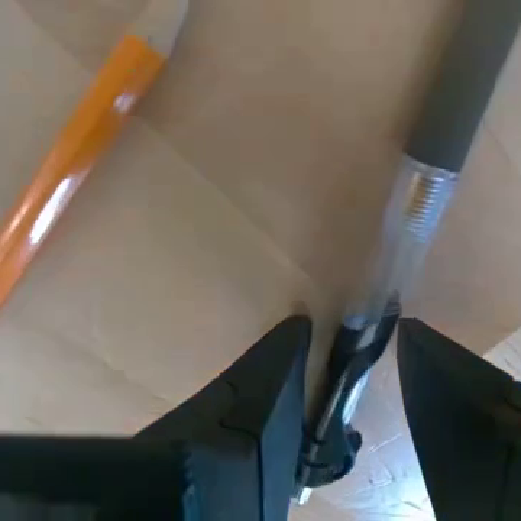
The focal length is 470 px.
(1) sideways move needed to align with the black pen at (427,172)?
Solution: Right by 1.0 cm.
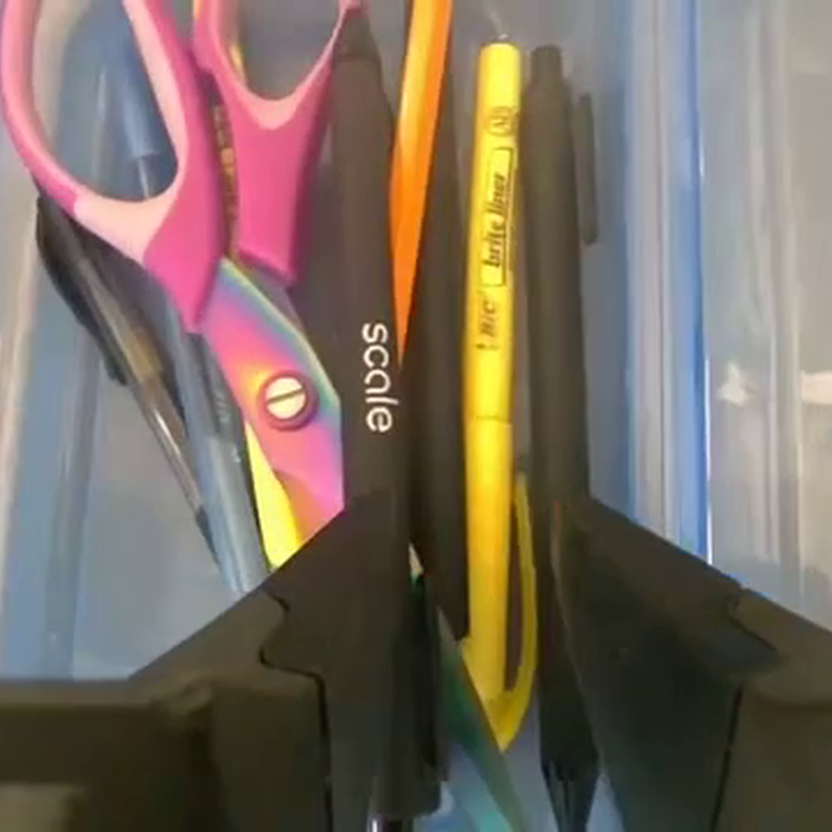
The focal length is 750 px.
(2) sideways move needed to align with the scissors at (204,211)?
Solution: Left by 4.7 cm.
